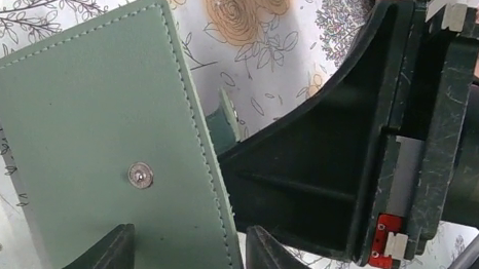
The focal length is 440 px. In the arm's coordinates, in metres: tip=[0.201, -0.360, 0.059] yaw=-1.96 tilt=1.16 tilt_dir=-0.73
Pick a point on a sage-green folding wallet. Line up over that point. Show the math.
Sage-green folding wallet: pixel (94, 91)
Going straight down, the gripper lands at: (190, 233)
Offset right in the picture ≈ -0.033 m
Offset up in the picture ≈ 0.046 m
Picture right, in the arm's axes = (cos(yaw), sin(yaw)) = (cos(-1.96), sin(-1.96)) = (-0.379, -0.925)
Picture up, in the arm's axes = (-sin(yaw), cos(yaw)) = (0.925, -0.379)
Move = offset right * picture right + offset up * picture up = -0.033 * (-0.379, -0.925) + 0.046 * (0.925, -0.379) = (0.055, 0.013) m
New position = tip + move = (0.201, -0.360) + (0.055, 0.013) = (0.256, -0.347) m
Length of the move = sqrt(0.055^2 + 0.013^2) = 0.057 m
Already lined up (within 0.02 m)? 0.057 >= 0.02, so no
